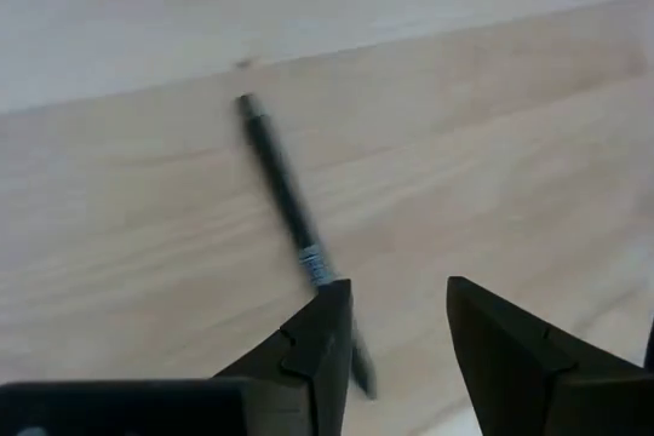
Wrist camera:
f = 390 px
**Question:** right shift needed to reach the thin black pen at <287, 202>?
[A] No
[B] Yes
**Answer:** A

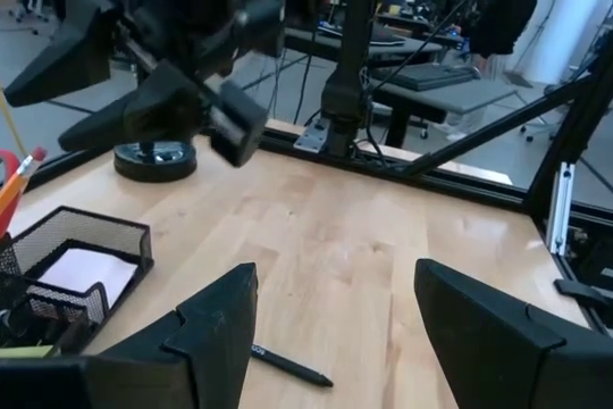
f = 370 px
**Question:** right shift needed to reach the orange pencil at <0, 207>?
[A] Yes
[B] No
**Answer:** B

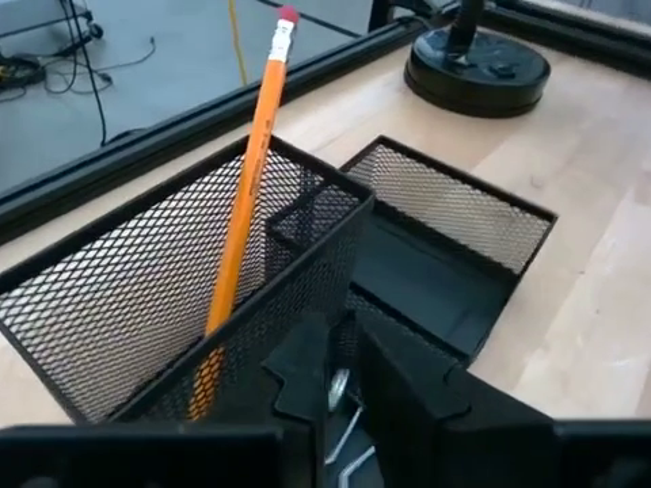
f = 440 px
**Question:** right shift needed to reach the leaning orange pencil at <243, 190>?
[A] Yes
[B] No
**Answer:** B

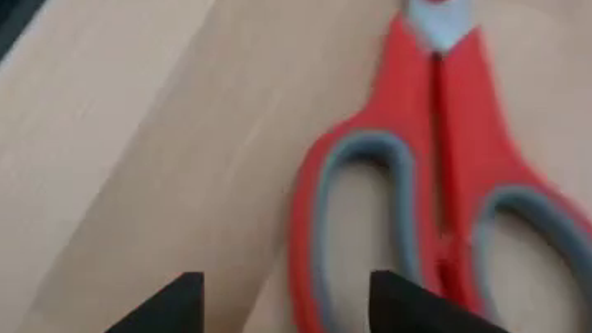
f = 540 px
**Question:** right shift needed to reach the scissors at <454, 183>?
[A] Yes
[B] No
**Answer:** A

